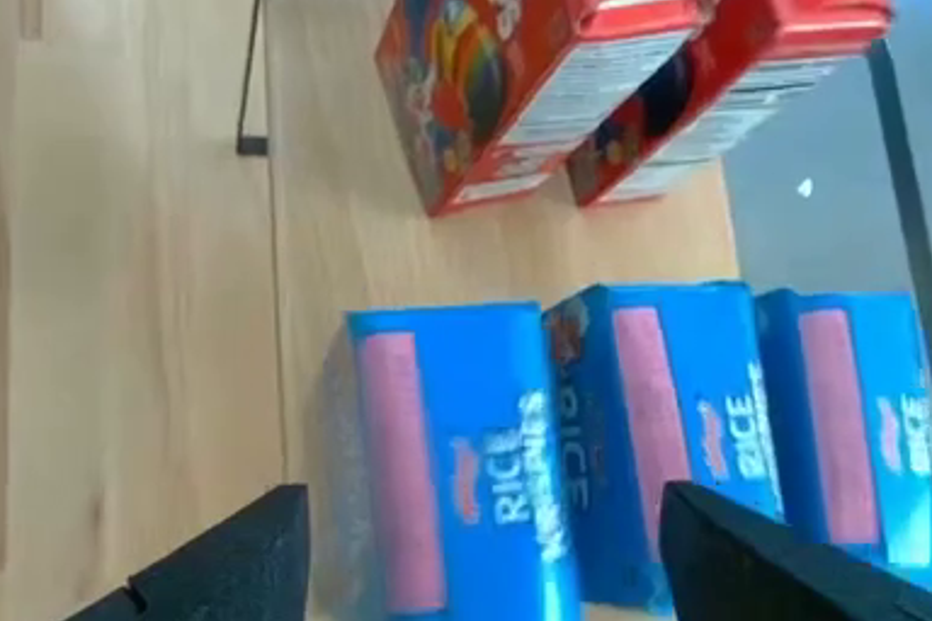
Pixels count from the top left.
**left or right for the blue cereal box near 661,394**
Right, judging by the image.

